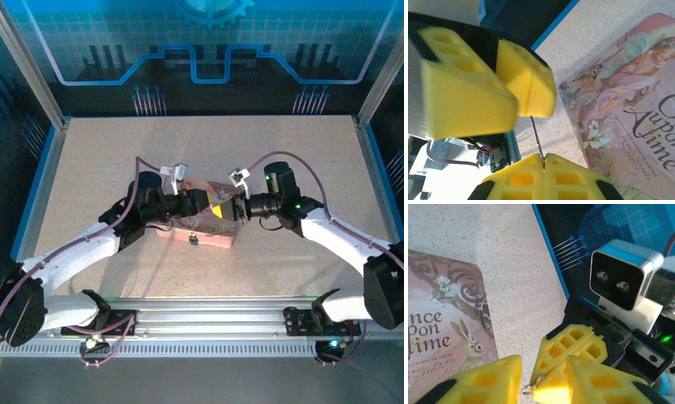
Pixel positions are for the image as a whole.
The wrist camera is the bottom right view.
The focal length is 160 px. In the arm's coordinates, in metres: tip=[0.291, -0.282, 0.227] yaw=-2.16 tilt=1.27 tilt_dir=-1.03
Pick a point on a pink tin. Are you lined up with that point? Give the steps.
Pink tin: pixel (445, 312)
Spot straight below the gripper: (437, 379)
Gap right in the picture ≈ -0.016 m (measured in the arm's xy plane; from this camera angle, the point appears right of the landing spot)
Gap up in the picture ≈ 0.069 m
Picture right, in the arm's axes = (cos(yaw), sin(yaw)) = (cos(-2.16), sin(-2.16)) = (-0.556, -0.831)
Picture up, in the arm's axes = (-sin(yaw), cos(yaw)) = (0.831, -0.556)
Move = gap right * picture right + gap up * picture up = -0.016 * (-0.556, -0.831) + 0.069 * (0.831, -0.556) = (0.066, -0.025) m
New position = tip + move = (0.291, -0.282) + (0.066, -0.025) = (0.357, -0.307) m
Length of the move = sqrt(0.066^2 + (-0.025)^2) = 0.071 m
Lined up (within 0.02 m)? 0.071 >= 0.02, so no
